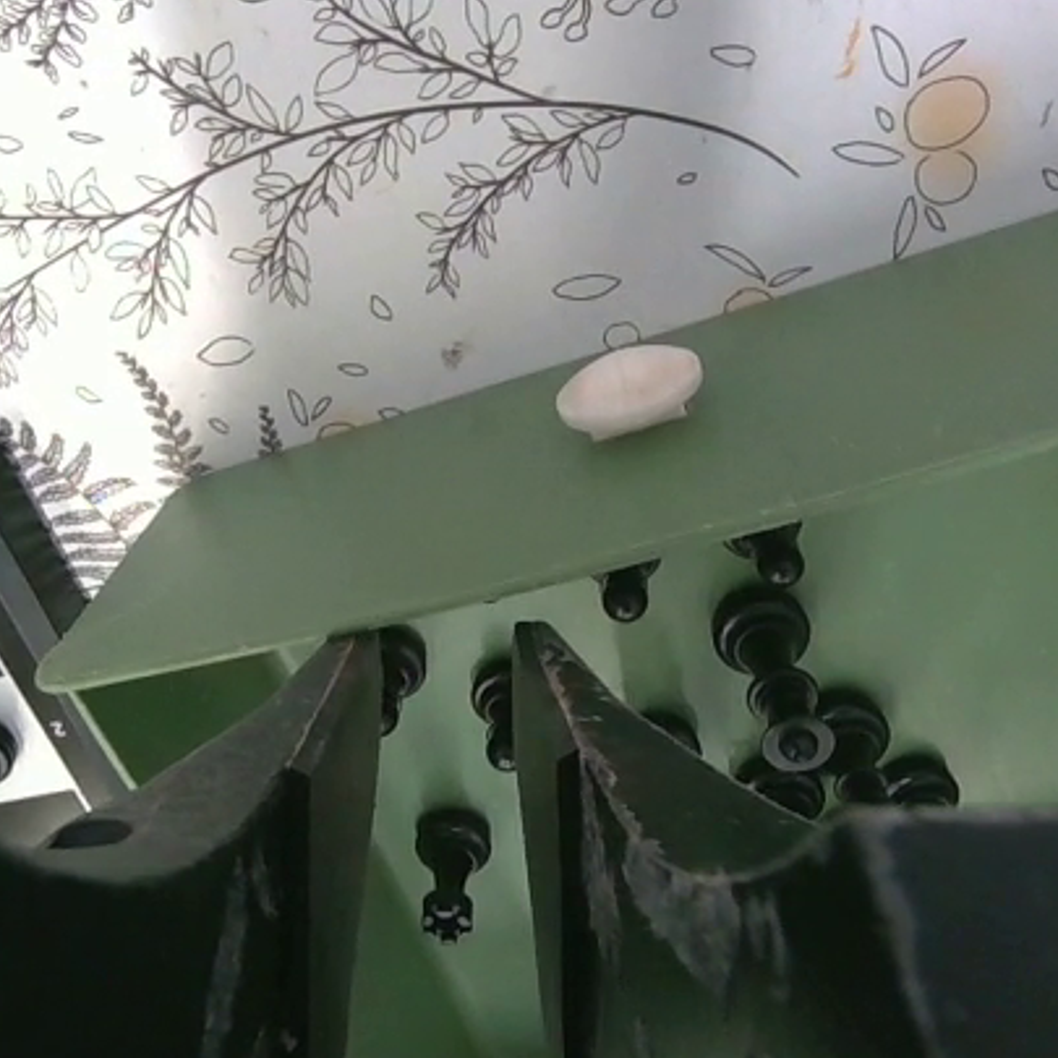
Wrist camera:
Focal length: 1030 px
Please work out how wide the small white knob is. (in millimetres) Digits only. 12
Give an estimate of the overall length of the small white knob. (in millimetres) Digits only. 22
